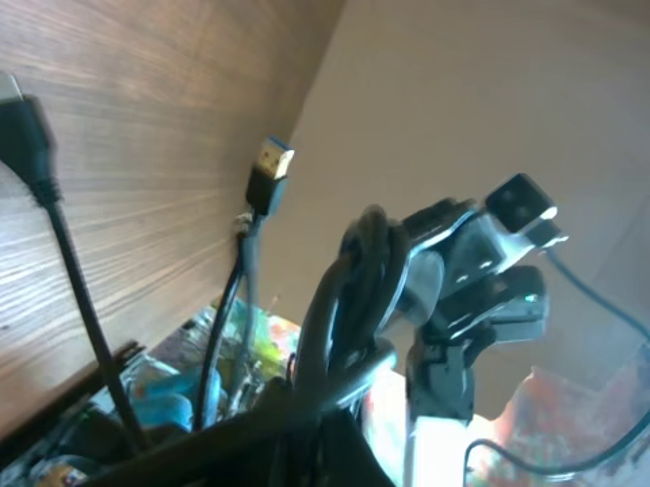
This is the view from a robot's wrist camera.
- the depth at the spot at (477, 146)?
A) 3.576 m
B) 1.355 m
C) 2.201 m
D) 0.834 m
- D) 0.834 m
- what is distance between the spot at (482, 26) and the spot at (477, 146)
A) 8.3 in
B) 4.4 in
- A) 8.3 in
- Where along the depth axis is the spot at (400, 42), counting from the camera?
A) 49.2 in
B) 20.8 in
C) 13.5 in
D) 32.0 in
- D) 32.0 in
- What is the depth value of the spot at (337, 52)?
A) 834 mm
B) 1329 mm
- A) 834 mm
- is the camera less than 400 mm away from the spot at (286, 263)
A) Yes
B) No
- B) No
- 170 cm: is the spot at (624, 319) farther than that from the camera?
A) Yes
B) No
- B) No
